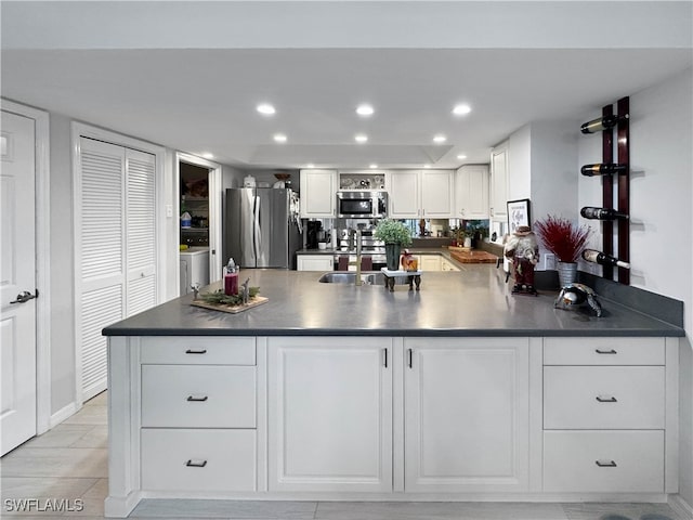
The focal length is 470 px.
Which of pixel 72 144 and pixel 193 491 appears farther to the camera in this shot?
pixel 72 144

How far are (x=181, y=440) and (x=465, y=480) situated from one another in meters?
1.31

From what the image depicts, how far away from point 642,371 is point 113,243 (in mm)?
3654

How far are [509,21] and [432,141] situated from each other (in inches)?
84.2

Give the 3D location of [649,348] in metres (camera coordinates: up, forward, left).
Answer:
(-0.40, 2.12, -1.36)

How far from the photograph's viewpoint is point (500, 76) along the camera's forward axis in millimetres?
2297

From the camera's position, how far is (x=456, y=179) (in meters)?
6.30

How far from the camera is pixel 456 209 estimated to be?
6.37 meters

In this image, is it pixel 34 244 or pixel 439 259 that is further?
pixel 439 259

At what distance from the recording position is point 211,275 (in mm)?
5805

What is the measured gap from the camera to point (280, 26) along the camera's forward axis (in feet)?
6.40

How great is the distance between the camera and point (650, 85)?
2.39 metres

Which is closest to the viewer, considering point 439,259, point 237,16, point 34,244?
point 237,16

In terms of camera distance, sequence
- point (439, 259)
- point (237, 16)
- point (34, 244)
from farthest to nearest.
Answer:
point (439, 259) > point (34, 244) > point (237, 16)

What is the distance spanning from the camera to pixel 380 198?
6.41m

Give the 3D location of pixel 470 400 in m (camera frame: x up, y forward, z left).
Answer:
(-0.64, 2.14, -0.56)

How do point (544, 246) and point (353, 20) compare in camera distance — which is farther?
point (544, 246)

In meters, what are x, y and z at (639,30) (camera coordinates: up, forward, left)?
(0.94, 1.93, -1.20)

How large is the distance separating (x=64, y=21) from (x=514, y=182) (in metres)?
3.03

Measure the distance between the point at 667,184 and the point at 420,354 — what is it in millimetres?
1447

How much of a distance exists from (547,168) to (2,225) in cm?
346

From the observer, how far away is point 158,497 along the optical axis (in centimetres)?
219

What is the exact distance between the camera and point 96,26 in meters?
1.97
